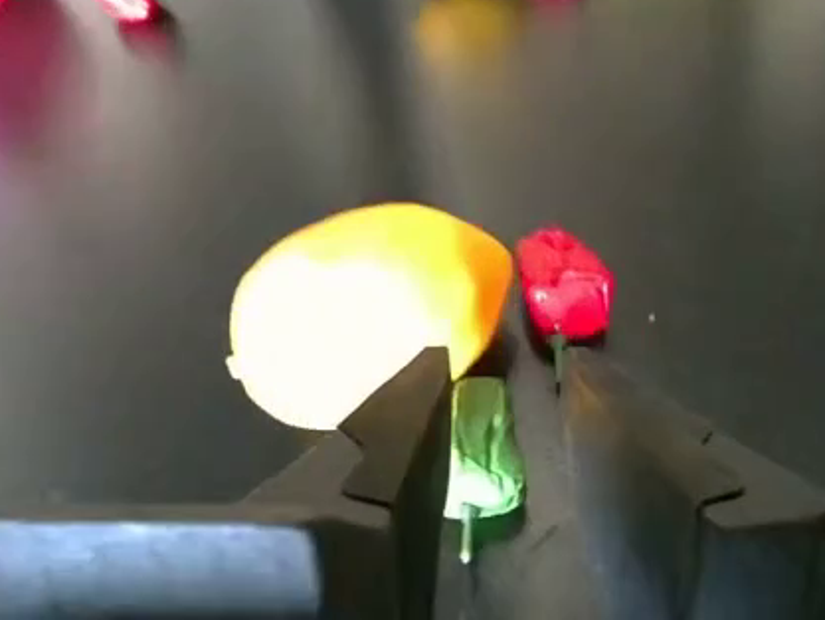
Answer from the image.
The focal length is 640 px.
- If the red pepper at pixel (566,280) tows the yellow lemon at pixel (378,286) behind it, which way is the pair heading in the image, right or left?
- right
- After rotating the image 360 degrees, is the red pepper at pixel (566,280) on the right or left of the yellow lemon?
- right
